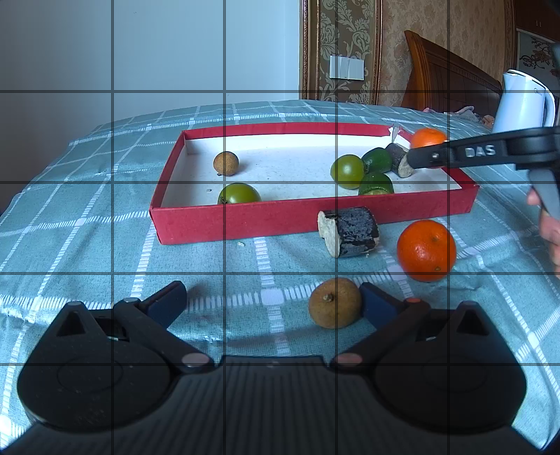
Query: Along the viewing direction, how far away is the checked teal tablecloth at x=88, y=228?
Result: 20.6 cm.
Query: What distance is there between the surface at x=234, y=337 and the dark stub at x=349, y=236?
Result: 9.4 cm.
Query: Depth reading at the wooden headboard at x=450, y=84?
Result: 108.4 cm.
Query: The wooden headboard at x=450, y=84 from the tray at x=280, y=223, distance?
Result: 156.9 cm.
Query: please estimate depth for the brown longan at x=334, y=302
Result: 12.5 cm.
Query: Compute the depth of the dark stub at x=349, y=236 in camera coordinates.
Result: 16.3 cm.
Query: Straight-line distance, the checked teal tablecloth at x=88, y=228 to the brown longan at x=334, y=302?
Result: 22.6 cm.
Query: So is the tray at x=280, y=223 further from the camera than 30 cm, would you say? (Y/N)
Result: N.
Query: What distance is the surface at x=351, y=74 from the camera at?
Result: 86.6 cm.
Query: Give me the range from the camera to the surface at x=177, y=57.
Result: 66.8 cm.
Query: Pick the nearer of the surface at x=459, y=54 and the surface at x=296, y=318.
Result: The surface at x=296, y=318.
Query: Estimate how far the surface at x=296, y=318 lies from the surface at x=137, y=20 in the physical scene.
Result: 88.6 cm.
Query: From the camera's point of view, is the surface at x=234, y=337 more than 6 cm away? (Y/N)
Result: Y.
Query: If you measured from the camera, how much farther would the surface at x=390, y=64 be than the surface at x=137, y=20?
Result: 43.7 cm.
